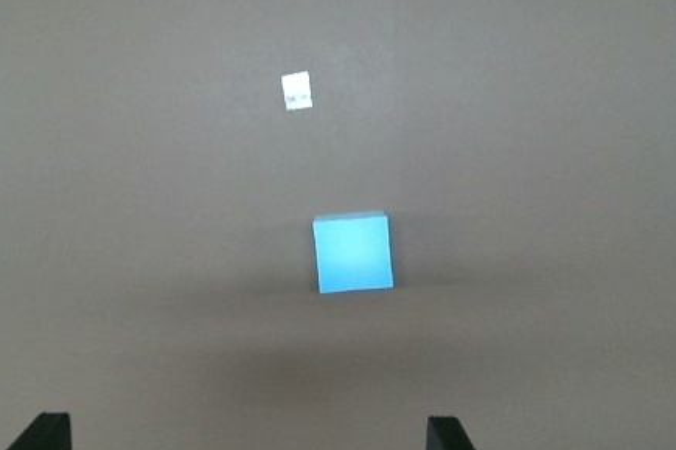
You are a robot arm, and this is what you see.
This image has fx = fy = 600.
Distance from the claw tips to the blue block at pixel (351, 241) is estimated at 36.2 centimeters.
